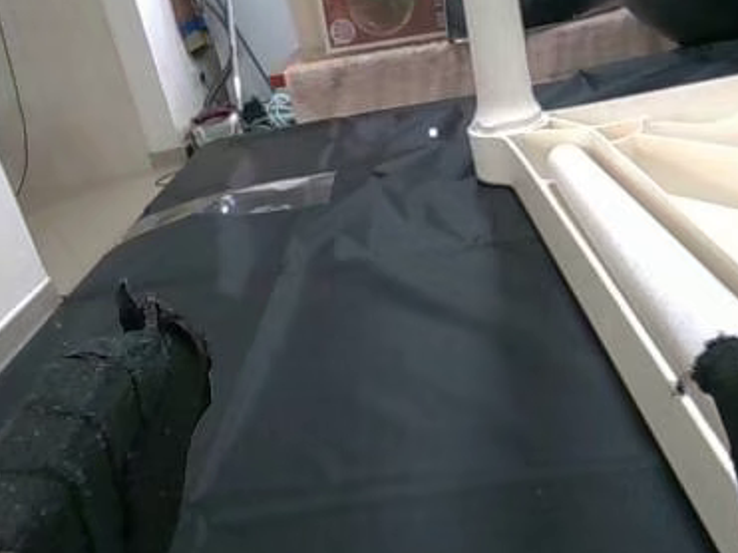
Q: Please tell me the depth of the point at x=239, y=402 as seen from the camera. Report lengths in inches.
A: It's roughly 13.6 inches from the lens.
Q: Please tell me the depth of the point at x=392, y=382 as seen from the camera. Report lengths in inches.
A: It's roughly 13.2 inches from the lens.
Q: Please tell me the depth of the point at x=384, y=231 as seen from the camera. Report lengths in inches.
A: It's roughly 19.2 inches from the lens.
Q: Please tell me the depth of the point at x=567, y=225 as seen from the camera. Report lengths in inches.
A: It's roughly 15.2 inches from the lens.
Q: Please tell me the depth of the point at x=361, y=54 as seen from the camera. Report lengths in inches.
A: It's roughly 42.9 inches from the lens.
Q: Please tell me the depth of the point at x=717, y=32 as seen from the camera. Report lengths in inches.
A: It's roughly 29.5 inches from the lens.
